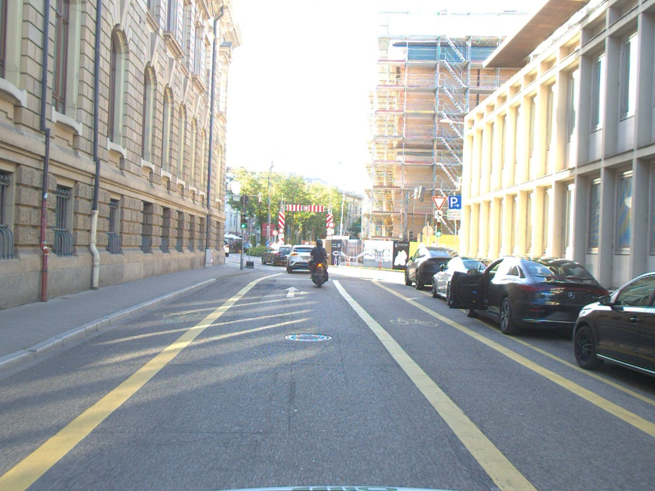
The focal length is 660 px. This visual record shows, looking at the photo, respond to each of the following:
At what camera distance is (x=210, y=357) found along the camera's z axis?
9.02m

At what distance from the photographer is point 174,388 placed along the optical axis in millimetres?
7135

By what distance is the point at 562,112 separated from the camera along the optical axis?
77.4ft

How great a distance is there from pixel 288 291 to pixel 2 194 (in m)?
10.4

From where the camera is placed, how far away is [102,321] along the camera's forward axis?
39.4ft

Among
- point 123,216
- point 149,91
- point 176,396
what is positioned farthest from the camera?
point 149,91

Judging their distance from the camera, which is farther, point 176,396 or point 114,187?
point 114,187

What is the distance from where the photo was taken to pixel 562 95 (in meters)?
23.6

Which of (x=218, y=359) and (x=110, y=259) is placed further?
(x=110, y=259)

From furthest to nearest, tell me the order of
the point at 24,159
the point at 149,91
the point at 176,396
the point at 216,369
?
1. the point at 149,91
2. the point at 24,159
3. the point at 216,369
4. the point at 176,396

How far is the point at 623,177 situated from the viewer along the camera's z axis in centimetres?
1937

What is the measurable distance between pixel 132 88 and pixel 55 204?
779cm

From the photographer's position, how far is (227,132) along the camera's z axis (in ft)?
141

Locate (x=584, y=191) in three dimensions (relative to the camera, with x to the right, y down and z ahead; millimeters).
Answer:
(8313, -1669, 21639)

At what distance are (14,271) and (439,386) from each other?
29.6ft

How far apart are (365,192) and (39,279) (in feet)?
152

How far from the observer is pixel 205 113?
36.9 metres

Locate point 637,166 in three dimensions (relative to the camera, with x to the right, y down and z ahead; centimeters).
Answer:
(823, -200, 1777)

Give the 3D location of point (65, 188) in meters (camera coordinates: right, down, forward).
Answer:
(-6.47, -1.34, 16.14)

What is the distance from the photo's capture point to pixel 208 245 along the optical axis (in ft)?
128

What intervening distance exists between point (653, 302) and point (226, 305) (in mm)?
10766

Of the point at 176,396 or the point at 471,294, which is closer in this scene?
the point at 176,396

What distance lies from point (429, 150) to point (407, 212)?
533 centimetres
